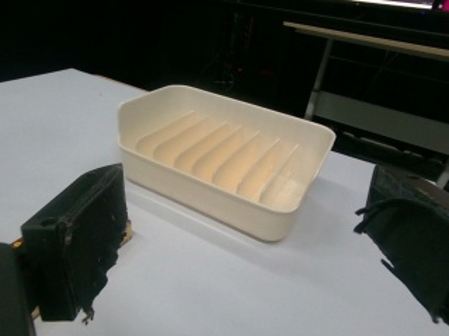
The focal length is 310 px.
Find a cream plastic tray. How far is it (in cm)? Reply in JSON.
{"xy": [250, 178], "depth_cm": 31.6}
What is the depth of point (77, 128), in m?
0.492
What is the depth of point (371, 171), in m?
0.484
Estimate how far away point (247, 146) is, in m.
0.378
